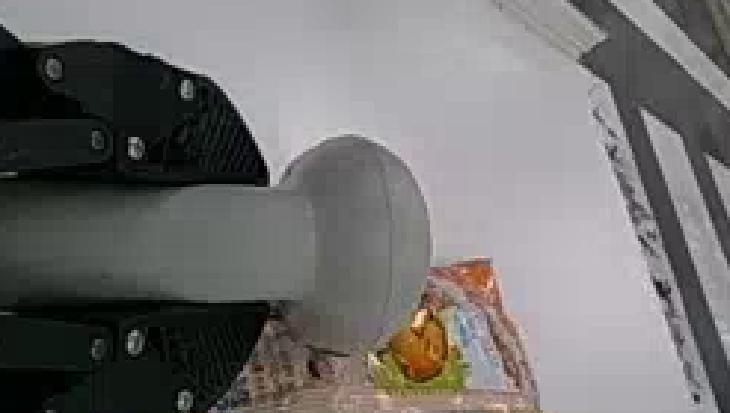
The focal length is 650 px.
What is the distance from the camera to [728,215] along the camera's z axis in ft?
12.217

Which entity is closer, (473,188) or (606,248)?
(473,188)

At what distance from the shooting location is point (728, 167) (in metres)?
4.203

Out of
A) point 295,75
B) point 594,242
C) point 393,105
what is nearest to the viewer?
point 295,75

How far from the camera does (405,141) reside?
433 millimetres

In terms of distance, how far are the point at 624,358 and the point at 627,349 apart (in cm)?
1.2

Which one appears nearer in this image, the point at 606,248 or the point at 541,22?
the point at 606,248

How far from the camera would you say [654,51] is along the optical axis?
13.235ft

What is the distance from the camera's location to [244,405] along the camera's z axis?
23.9cm

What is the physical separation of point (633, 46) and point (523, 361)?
389.2 cm

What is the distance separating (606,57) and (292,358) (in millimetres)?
3392

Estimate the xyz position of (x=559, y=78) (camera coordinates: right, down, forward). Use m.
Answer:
(0.205, -0.135, 0.663)

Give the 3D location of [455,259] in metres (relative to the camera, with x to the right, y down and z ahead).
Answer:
(0.059, 0.035, 0.412)

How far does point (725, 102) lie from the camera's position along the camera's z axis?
16.678 ft

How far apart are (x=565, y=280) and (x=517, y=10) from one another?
0.301 meters

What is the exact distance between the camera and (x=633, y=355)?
51.2cm

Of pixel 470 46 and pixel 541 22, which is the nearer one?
pixel 470 46

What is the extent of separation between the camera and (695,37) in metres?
5.324

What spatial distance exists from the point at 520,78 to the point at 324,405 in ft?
1.440

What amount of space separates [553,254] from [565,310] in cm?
4.9

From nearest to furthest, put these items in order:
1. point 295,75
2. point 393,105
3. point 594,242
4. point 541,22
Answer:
point 295,75 → point 393,105 → point 594,242 → point 541,22

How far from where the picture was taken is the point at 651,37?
13.698ft

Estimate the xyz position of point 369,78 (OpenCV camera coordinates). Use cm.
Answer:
(0.5, -8.5, 43.9)
